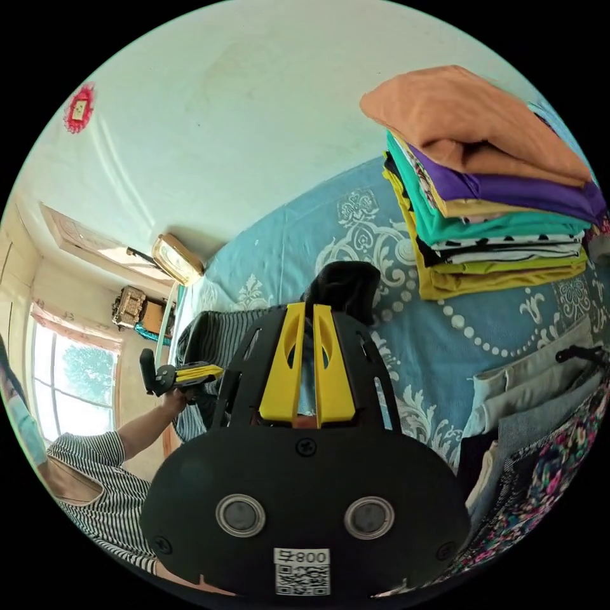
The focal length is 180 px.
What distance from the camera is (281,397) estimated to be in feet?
0.212

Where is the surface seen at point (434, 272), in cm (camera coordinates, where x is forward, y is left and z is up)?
(18.2, -15.5, 4.8)

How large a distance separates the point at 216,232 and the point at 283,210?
36.8 cm

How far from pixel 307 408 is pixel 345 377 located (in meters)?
0.223

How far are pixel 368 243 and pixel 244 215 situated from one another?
49.4cm

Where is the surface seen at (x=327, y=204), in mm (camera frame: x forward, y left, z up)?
(368, -46, 247)

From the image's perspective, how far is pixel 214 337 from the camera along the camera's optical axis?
507 millimetres

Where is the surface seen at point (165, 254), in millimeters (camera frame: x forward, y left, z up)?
(729, 744, 299)

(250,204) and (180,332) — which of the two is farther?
(180,332)

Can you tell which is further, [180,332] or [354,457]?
[180,332]

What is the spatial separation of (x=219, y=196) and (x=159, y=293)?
1.839m

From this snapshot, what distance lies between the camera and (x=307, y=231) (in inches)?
15.08

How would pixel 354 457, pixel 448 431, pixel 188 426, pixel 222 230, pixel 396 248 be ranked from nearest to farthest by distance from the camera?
1. pixel 354 457
2. pixel 448 431
3. pixel 396 248
4. pixel 188 426
5. pixel 222 230

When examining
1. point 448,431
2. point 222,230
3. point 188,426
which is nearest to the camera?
point 448,431

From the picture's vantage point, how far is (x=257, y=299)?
432mm

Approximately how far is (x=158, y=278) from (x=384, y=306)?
6.761 ft

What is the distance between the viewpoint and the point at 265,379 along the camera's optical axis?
2.77 inches

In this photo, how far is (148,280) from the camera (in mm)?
1451

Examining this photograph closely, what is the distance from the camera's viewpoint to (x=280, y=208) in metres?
0.492

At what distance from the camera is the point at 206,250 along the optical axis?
0.782m

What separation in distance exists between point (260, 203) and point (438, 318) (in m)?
0.579

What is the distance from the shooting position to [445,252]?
15.0 cm

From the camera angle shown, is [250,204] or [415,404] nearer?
[415,404]
